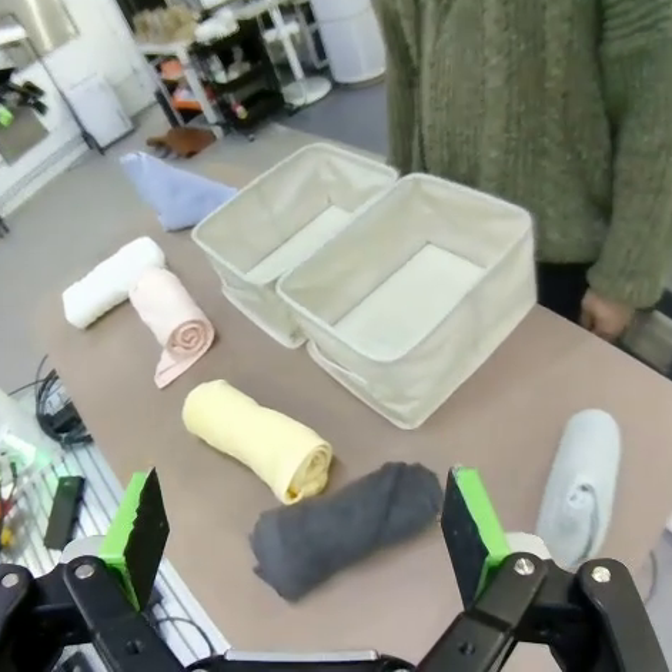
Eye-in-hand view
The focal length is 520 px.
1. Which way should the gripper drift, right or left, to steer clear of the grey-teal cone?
left
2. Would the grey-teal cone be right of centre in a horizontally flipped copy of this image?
no
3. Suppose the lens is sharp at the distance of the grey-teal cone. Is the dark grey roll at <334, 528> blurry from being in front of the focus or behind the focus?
behind the focus
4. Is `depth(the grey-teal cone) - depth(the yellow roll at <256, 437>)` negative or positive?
negative
